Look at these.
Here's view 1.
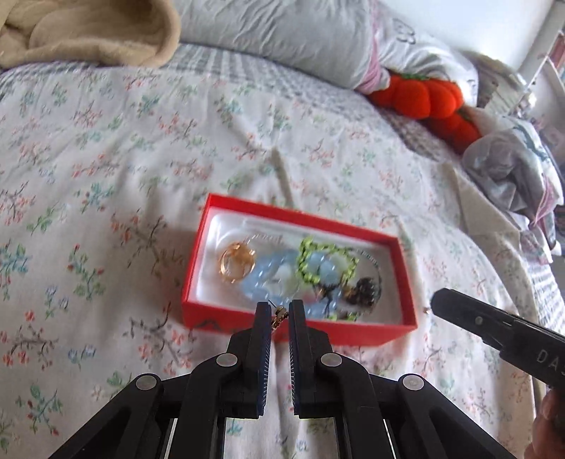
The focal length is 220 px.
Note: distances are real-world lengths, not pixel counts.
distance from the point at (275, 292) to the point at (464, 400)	28 cm
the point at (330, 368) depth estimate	7 cm
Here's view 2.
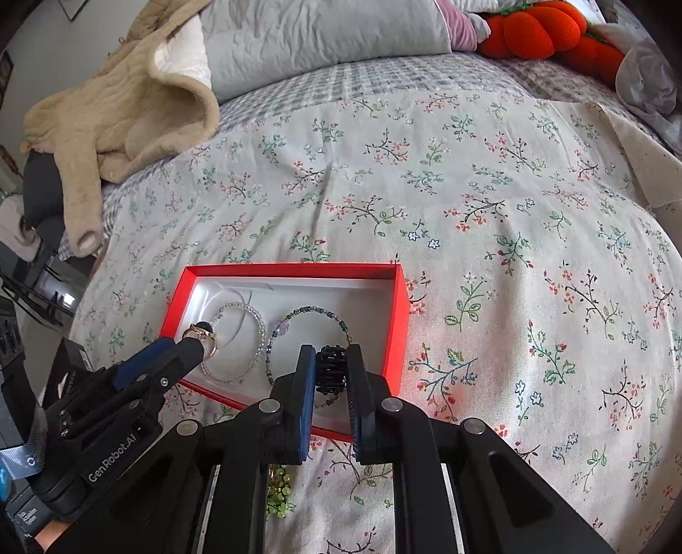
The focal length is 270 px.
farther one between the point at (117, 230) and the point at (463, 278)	the point at (117, 230)
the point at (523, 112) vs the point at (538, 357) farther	the point at (523, 112)
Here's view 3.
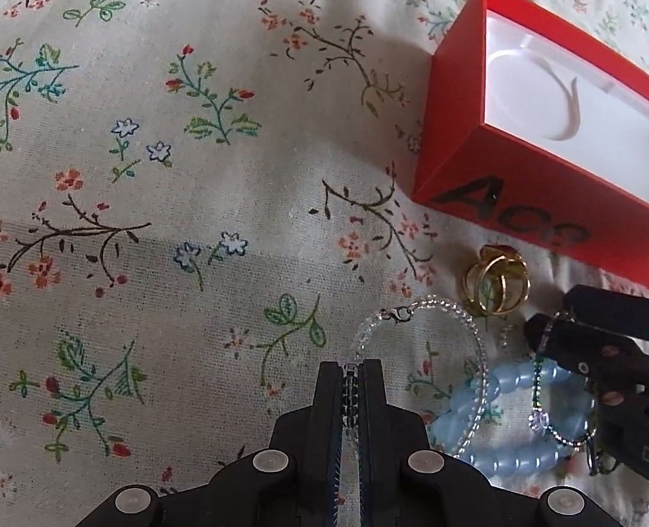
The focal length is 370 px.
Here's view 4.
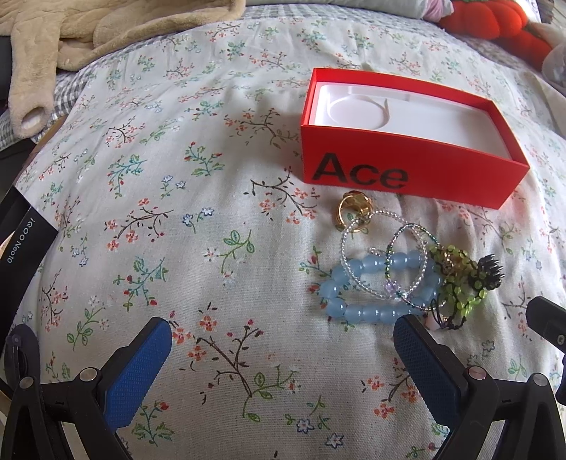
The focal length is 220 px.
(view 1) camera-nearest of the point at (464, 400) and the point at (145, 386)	the point at (145, 386)
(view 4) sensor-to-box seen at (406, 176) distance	17 cm
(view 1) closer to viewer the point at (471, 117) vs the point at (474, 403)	the point at (474, 403)
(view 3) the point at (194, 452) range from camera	12 cm
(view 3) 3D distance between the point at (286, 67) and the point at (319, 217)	7 cm
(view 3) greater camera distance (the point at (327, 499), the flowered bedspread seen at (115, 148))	the flowered bedspread seen at (115, 148)
